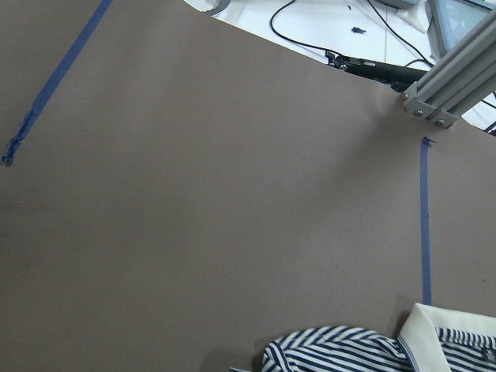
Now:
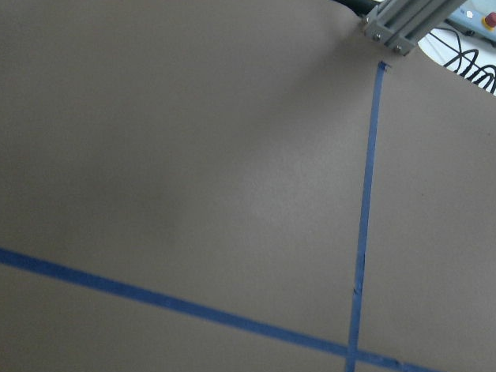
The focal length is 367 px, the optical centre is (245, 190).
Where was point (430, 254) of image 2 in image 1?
out of view
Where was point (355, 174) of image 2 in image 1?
[411, 262]
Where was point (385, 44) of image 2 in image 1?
[427, 118]
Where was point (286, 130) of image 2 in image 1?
[336, 221]
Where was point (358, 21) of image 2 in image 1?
[396, 97]
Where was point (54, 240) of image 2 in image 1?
out of view
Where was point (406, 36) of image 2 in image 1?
[448, 110]
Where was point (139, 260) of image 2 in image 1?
out of view
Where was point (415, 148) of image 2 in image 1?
[470, 226]
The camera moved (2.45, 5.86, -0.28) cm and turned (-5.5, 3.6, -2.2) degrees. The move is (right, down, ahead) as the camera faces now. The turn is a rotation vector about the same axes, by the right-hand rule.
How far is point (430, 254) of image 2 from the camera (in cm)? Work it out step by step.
In image 1: out of view, so can't triangulate
Depth by eye ≈ 38.3 cm
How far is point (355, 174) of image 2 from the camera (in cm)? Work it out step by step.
In image 1: (411, 262)
Lens distortion: small
With the camera's turn undone = (411, 262) rotated by (5.5, -3.6, 2.2) degrees = (380, 230)
Parallax in y = 230 - 174 = 56 px
Pixels from centre = 230 - 190 = 40 px
Depth = (focal length × move down - pixels from centre × move ahead) / parallax = (367 × 5.86 - 40 × (-0.28)) / 56 = (2150.62 - (-11.2)) / 56 = 2161.82 / 56 = 38.6 cm
